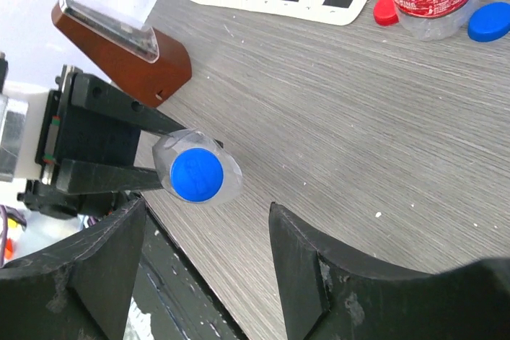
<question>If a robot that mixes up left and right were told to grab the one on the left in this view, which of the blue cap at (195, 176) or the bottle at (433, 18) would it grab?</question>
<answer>the bottle</answer>
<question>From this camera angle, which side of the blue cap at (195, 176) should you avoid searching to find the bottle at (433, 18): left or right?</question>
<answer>left</answer>
